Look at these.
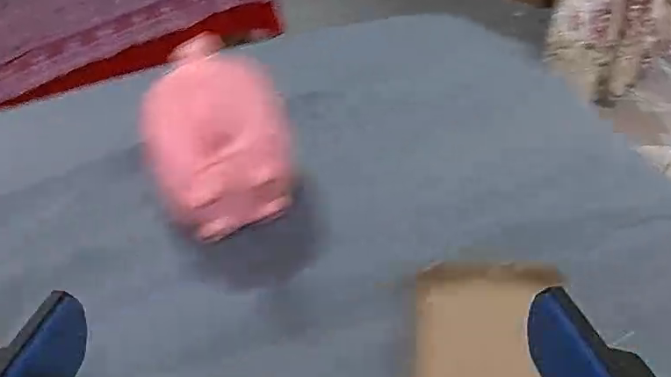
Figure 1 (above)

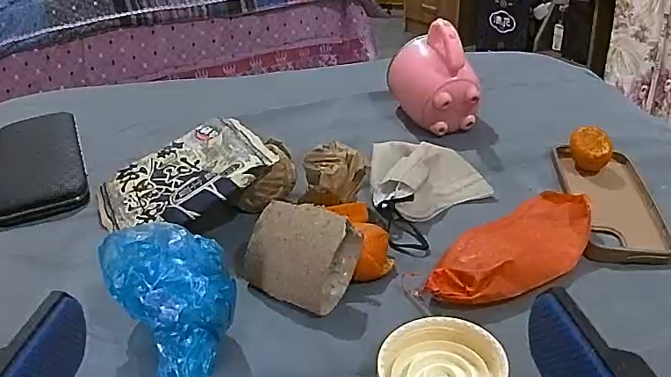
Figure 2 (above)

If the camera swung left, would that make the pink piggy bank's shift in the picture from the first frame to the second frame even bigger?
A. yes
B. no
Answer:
A
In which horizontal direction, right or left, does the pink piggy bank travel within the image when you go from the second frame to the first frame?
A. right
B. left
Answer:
B
